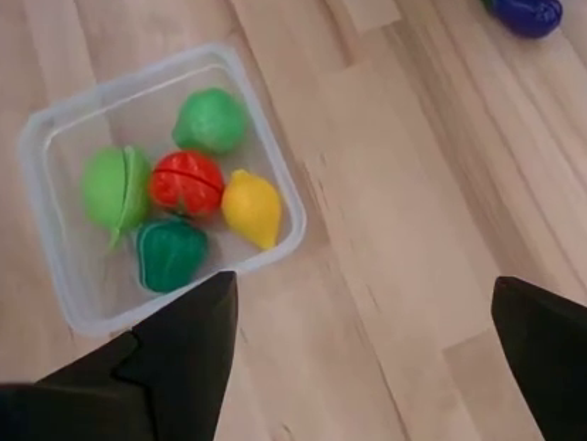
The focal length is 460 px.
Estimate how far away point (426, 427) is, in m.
0.328
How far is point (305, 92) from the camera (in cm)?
39.8
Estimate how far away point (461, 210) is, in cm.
36.6
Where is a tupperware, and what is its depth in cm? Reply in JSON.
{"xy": [97, 277], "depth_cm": 36.8}
